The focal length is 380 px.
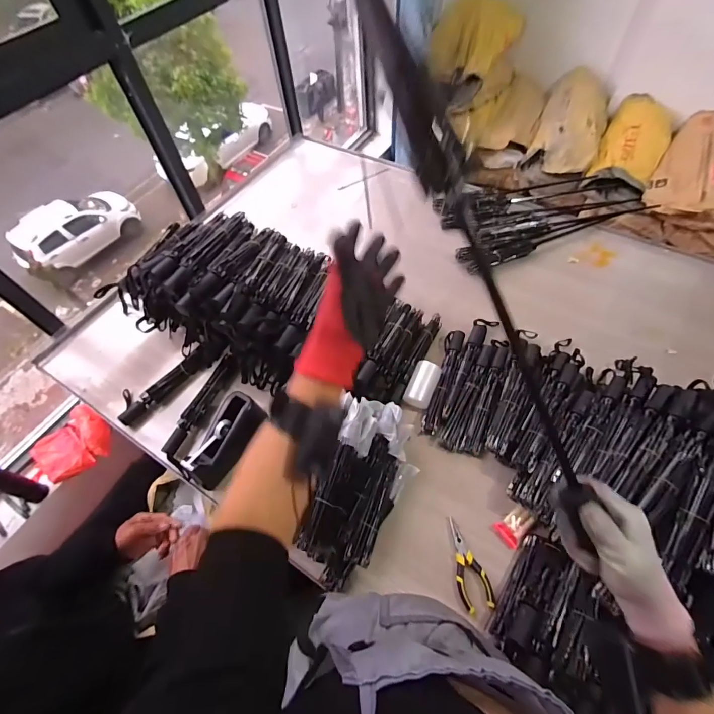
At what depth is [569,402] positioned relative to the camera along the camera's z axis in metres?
0.801

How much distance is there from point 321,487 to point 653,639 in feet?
1.605

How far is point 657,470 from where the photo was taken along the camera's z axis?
629mm

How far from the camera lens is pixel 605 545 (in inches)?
13.18

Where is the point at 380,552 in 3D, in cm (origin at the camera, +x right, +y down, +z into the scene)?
(4.6, 38.7, 75.8)

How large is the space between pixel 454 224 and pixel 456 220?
15mm

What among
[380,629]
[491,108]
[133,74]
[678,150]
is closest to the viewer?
[380,629]

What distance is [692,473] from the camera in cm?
60.3

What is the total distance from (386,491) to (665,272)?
3.246ft

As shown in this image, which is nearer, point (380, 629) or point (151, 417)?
point (380, 629)

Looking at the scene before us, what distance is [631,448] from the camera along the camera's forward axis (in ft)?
2.205

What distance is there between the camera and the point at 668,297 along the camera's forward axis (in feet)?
3.388

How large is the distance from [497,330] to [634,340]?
1.167ft

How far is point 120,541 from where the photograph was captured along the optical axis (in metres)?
0.753

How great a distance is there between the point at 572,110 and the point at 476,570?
7.194ft

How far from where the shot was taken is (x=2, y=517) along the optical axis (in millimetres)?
1235

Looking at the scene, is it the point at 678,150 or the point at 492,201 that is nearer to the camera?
the point at 492,201

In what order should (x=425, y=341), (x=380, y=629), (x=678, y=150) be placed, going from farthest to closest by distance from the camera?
(x=678, y=150)
(x=425, y=341)
(x=380, y=629)

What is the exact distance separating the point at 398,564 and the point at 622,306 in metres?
0.902

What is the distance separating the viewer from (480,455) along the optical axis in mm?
831

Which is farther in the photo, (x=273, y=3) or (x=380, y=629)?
(x=273, y=3)

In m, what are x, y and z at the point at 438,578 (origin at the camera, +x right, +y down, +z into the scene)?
(0.154, 0.419, 0.723)

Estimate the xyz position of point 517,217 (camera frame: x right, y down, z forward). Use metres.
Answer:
(0.485, -0.423, 1.154)
